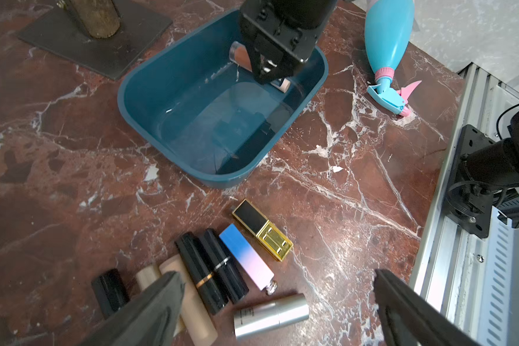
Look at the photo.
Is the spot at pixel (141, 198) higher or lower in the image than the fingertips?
higher
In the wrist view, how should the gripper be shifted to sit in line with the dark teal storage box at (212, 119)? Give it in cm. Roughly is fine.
left by 9 / up by 2
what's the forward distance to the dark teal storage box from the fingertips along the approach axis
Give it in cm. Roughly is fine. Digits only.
22
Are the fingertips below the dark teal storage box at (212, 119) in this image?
yes
